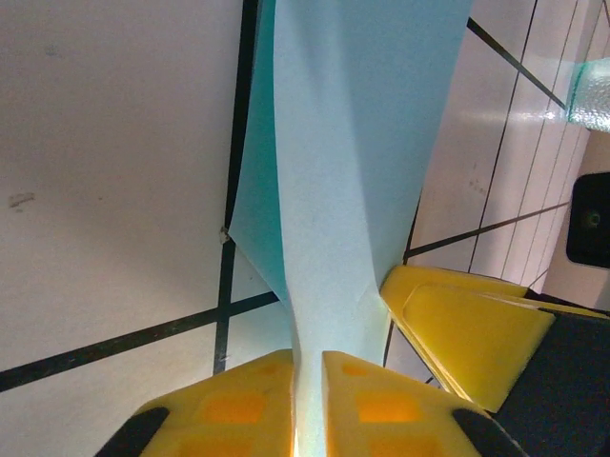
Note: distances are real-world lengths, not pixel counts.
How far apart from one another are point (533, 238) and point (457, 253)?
230mm

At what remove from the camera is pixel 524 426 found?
0.339 feet

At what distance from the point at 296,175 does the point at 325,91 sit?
2.3 cm

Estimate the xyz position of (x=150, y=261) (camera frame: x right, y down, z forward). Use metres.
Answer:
(-0.032, 0.006, 0.078)

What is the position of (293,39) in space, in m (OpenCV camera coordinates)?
(-0.002, -0.044, 0.087)

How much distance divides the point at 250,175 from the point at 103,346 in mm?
48

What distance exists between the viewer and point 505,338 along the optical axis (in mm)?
107

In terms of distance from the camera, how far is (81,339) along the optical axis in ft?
0.235

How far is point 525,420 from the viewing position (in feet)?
0.339

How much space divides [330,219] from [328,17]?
5.5 cm

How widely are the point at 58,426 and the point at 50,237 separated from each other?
0.039 metres

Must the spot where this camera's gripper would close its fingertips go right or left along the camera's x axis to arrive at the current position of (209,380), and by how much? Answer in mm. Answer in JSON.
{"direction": "left", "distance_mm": 20}

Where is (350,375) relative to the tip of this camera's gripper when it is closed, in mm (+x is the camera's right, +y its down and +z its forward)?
(8, -5, -18)

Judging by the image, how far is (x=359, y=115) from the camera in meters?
0.114

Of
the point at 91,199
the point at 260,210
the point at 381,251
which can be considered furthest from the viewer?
the point at 381,251

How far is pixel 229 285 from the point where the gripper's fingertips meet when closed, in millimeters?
29

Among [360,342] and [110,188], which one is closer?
[110,188]

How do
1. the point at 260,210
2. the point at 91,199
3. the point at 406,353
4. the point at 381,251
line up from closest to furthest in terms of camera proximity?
1. the point at 91,199
2. the point at 260,210
3. the point at 381,251
4. the point at 406,353

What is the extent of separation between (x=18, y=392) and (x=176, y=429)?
32mm

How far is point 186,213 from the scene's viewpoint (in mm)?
81

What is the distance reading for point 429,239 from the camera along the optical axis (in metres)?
0.185

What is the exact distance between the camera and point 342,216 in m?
0.121

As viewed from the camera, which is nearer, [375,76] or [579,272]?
[375,76]

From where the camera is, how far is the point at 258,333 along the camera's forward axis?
0.109 metres

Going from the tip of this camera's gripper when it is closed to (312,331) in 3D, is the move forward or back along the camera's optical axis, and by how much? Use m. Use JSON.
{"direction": "forward", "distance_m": 0.033}

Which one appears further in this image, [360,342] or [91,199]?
[360,342]

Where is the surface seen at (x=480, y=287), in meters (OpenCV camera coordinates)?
(0.073, 0.023, 0.154)
